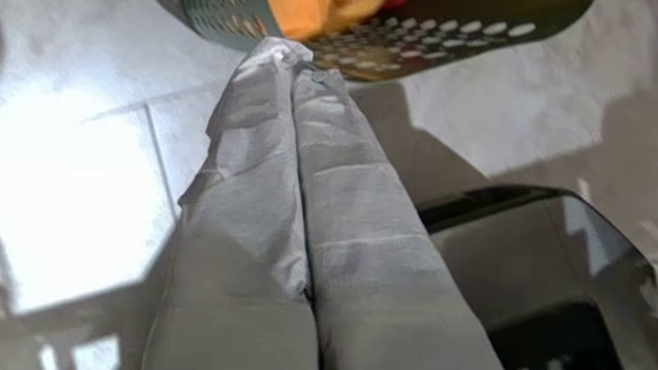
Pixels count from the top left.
depth at the spot at pixel <542, 62>:
101 cm
depth reading for the spot at pixel <78, 240>:
77 cm
the spot at pixel <532, 69> depth:
101 cm
range the spot at pixel <88, 329> to the spot at pixel <154, 16>:
35 cm
the spot at pixel <179, 119> distance to camera:
82 cm
